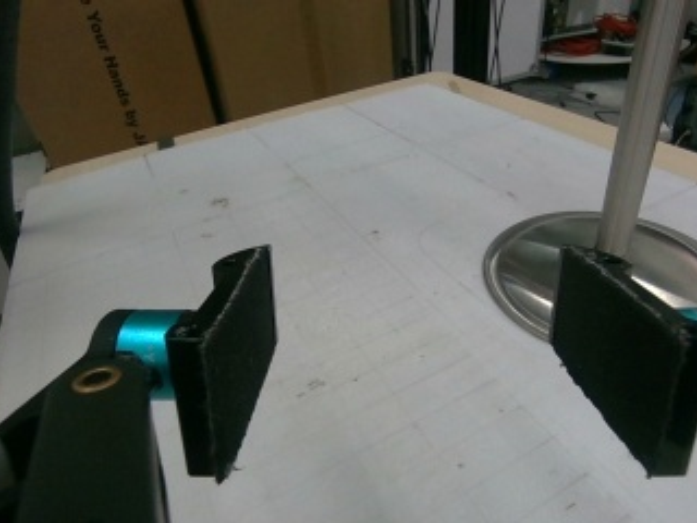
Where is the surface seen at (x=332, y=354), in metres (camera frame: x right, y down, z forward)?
(-0.009, 0.051, 0.263)

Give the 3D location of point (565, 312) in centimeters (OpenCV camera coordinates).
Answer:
(4.7, 1.1, 10.2)

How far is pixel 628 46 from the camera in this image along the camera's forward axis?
9.043 ft

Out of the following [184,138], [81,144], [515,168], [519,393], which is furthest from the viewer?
[81,144]

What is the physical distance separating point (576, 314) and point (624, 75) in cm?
336.5

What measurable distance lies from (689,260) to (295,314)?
244mm

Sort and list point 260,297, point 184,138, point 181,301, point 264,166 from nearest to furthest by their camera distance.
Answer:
1. point 260,297
2. point 181,301
3. point 264,166
4. point 184,138

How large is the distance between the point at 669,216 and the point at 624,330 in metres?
0.32

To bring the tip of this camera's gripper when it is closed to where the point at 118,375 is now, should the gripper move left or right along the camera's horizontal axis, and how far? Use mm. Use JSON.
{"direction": "left", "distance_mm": 45}

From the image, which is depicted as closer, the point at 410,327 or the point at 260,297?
the point at 260,297

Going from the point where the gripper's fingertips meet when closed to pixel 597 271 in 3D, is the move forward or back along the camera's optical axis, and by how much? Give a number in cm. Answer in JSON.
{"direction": "back", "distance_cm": 2.6}

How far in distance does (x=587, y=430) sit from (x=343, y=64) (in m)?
1.97

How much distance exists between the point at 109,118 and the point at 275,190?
1.46m

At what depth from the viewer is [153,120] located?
169.7cm

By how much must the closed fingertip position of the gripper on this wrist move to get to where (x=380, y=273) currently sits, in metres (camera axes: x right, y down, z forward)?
(0.009, 0.002, 0.207)

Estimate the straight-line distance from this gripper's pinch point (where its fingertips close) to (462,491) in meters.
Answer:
0.12

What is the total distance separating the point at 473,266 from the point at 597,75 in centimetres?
315.6

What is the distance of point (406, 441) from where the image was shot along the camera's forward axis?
0.21 metres

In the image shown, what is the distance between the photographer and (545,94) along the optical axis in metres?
2.70

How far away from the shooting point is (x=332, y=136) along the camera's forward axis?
53.9 cm

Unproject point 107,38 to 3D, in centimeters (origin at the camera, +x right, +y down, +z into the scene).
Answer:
(-75.9, -70.6, 151.4)

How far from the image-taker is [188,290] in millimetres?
328

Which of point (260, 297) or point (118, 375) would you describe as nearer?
point (118, 375)

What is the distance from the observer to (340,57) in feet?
6.36

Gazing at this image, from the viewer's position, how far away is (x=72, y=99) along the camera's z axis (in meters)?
1.55

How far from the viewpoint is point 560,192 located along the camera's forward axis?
377 mm
